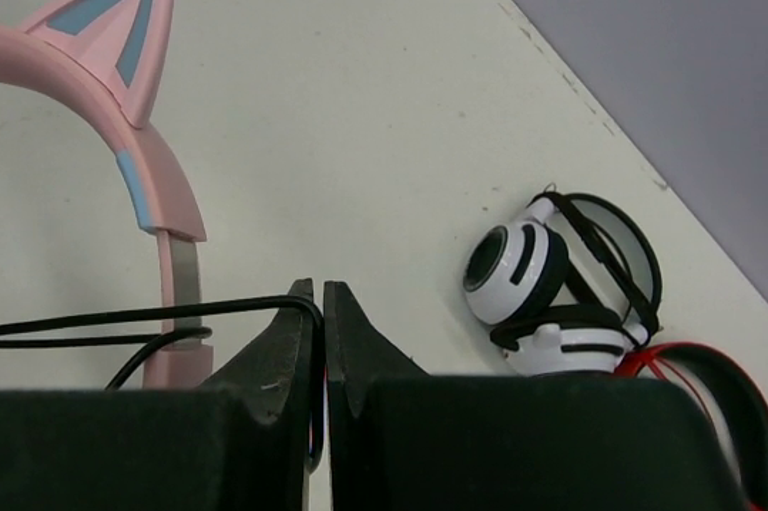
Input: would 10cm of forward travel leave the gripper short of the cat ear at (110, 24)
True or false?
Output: false
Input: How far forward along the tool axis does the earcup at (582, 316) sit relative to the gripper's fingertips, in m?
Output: 0.142m
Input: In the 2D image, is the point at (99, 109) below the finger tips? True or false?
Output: false
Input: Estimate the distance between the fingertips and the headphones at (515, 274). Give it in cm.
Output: 34.4cm
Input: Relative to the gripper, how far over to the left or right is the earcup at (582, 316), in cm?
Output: 20.7cm to the right
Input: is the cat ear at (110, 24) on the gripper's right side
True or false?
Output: false
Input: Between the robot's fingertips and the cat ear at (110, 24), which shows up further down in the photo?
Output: the robot's fingertips
